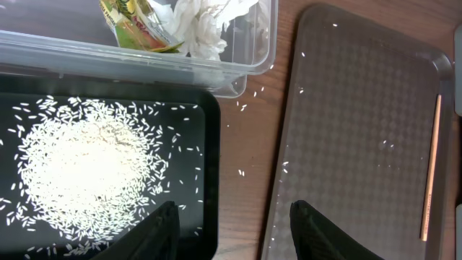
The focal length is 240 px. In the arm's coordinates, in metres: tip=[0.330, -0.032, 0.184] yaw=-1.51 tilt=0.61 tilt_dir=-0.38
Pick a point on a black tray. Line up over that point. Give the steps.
Black tray: at (22, 89)
Spot straight below the gripper: (185, 171)
Error right in the picture ~ -0.165 m
Error up in the picture ~ 0.083 m
Picture right, in the arm's axes = (cos(yaw), sin(yaw)) = (cos(-1.51), sin(-1.51)) = (0.061, -0.998)
Picture up, in the arm's axes = (-sin(yaw), cos(yaw)) = (0.998, 0.061)
Move = error right * picture right + error up * picture up = -0.165 * (0.061, -0.998) + 0.083 * (0.998, 0.061) = (0.073, 0.170) m
Goal = tip + move = (0.330, -0.032) + (0.073, 0.170) = (0.403, 0.138) m
Length of the move = sqrt(0.073**2 + 0.170**2) = 0.185 m
Already lined up (within 0.02 m)? 0.185 >= 0.02, so no
